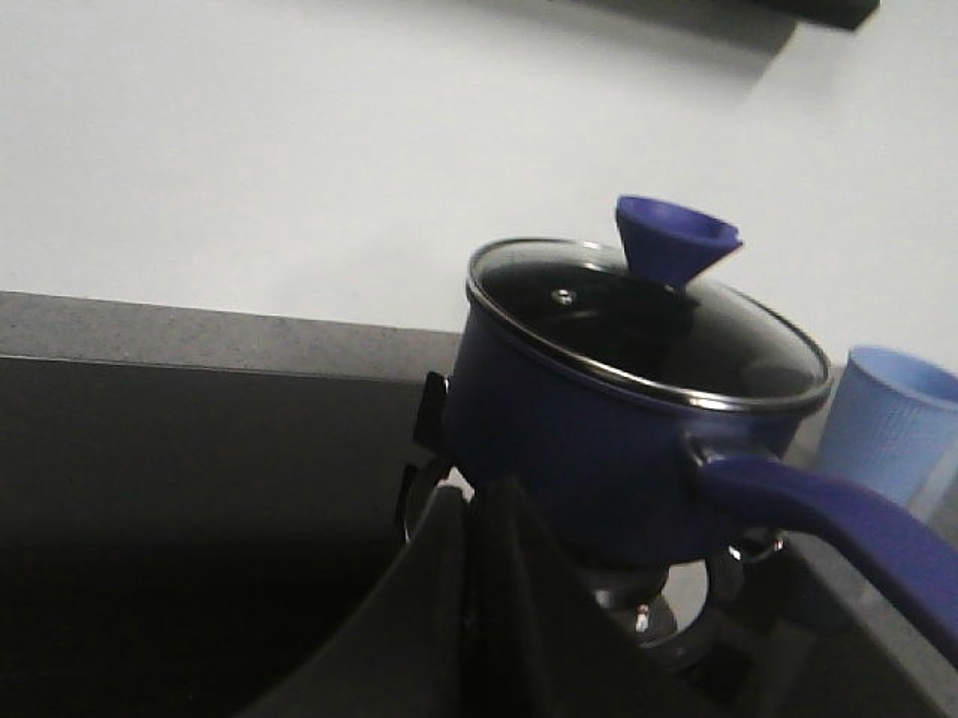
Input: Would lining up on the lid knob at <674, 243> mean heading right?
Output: yes
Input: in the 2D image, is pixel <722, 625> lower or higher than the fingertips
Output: Lower.
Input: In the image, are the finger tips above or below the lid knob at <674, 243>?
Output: Below.
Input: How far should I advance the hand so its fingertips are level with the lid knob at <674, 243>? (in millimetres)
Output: Approx. 194mm.
